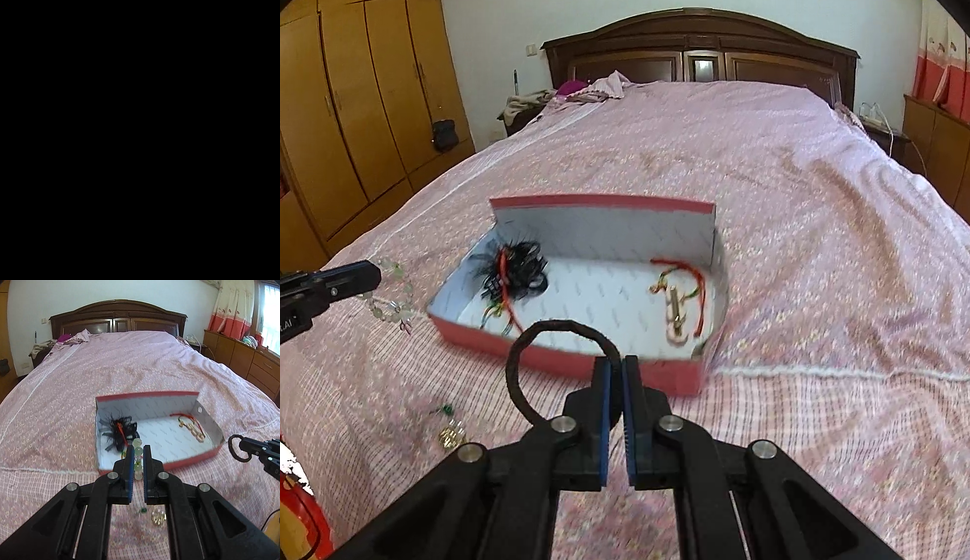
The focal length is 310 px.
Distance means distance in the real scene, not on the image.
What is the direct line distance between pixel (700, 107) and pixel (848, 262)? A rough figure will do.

103 cm.

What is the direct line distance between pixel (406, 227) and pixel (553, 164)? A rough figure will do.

37 cm.

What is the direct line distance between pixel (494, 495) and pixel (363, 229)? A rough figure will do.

211 cm.

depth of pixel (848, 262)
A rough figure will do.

30 cm.

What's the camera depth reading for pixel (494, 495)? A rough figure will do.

5 cm.

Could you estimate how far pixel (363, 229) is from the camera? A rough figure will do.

137 cm.

